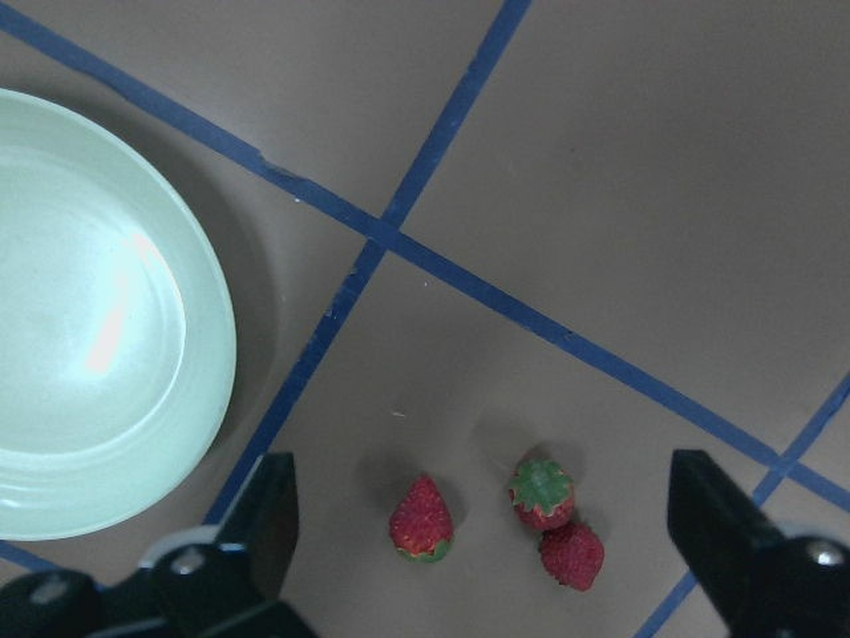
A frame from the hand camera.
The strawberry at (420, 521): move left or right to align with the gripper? Right.
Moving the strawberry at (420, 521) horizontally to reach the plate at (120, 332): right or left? Left.
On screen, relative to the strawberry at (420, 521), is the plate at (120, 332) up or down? Up.
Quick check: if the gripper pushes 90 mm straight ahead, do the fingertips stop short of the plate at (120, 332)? Yes.
